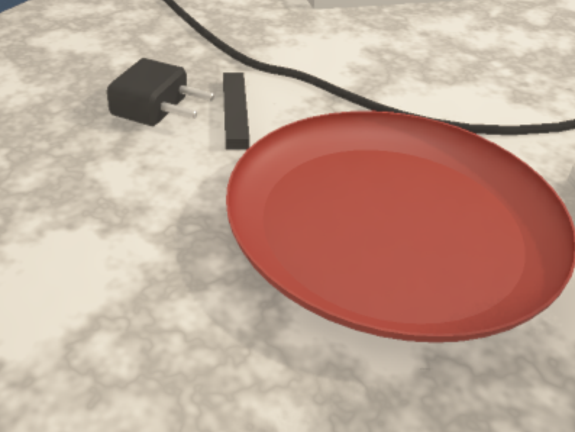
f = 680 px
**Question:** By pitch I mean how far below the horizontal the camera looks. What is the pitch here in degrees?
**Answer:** 41

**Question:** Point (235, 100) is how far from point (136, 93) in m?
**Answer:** 0.052

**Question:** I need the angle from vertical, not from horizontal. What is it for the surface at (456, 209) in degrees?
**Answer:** 90

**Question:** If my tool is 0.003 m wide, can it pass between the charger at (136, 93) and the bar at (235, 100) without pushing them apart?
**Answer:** yep

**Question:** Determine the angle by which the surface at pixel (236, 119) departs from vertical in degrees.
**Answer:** 90

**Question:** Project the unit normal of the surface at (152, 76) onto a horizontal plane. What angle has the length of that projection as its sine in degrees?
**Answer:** 0

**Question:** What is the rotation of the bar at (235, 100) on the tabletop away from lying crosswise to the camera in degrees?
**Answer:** 85

